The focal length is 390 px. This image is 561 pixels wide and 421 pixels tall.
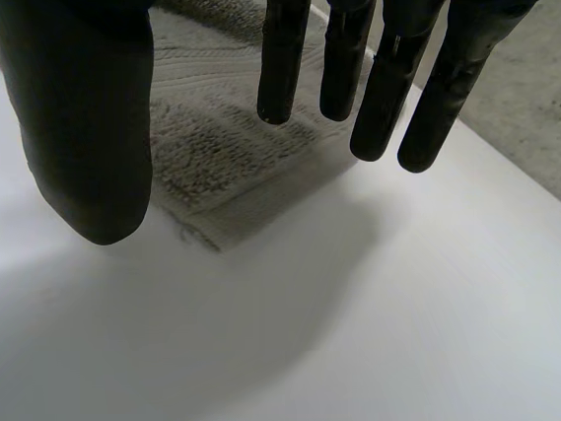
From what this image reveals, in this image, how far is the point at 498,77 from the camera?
17.78 inches

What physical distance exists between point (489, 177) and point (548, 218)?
2.84 inches

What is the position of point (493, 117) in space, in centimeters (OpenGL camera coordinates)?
(25.7, 11.2, -46.4)

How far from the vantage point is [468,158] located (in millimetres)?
401

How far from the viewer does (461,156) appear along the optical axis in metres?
0.398

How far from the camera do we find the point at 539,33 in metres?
0.418

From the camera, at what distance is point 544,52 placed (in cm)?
41.9

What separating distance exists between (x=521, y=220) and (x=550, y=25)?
8.92 inches

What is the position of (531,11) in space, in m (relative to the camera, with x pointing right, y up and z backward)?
(0.275, 0.218, -0.418)

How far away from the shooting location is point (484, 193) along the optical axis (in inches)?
14.14

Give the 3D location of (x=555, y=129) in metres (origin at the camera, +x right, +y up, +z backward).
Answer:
(0.309, 0.091, -0.430)

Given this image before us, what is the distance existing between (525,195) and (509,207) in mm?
58

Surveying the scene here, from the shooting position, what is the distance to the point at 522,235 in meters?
0.337

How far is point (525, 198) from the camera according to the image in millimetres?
397

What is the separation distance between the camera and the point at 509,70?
44.4 cm
